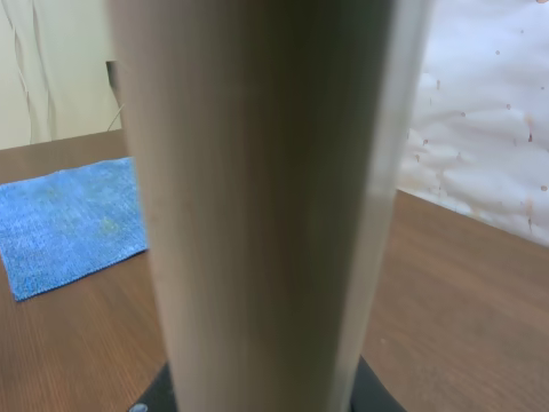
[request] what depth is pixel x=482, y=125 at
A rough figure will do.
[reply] 46 cm.
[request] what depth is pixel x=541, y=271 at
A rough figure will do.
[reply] 39 cm.
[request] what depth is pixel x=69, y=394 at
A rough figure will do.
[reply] 26 cm.
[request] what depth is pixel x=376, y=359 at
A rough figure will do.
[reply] 29 cm.
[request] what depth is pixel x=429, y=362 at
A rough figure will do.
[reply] 29 cm.
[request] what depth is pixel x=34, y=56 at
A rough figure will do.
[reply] 135 cm.
